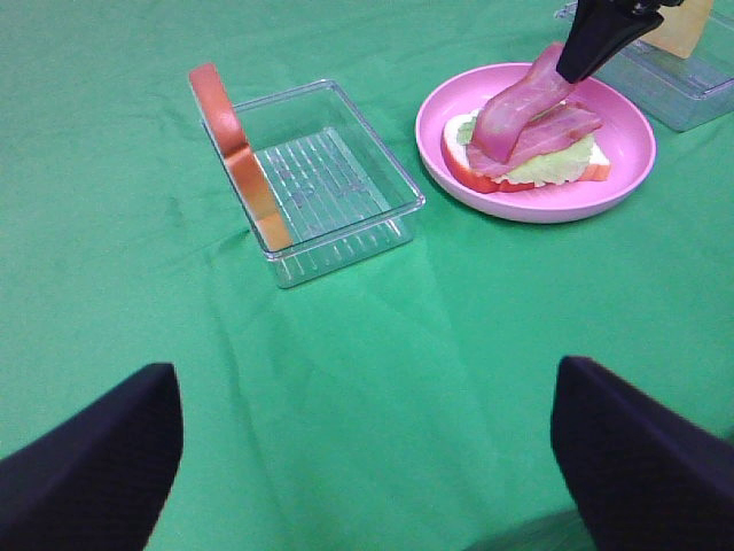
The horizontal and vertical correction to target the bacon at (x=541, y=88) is 5.8 inches to the right and 1.2 inches up.
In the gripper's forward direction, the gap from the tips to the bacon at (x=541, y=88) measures 14.7 inches.
